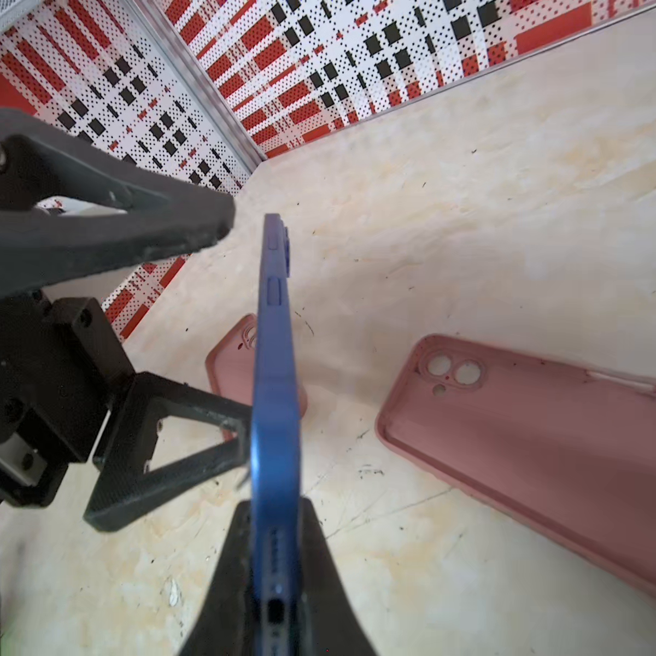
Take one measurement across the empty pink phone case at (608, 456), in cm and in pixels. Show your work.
Physical span ≈ 8.0 cm
Edge pixels: (564, 546), (648, 377)
Apparent span = √((648 − 564)² + (546 − 377)²) = 189 px
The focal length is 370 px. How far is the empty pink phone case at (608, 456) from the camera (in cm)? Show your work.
Depth = focal length × physical span ÷ apparent span = 370 × 8.0 ÷ 189 = 15.7 cm
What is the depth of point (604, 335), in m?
0.182
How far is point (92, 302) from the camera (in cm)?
15.5
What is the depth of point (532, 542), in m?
0.154
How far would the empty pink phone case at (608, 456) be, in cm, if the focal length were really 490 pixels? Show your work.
Depth = focal length × physical span ÷ apparent span = 490 × 8.0 ÷ 189 = 20.7 cm
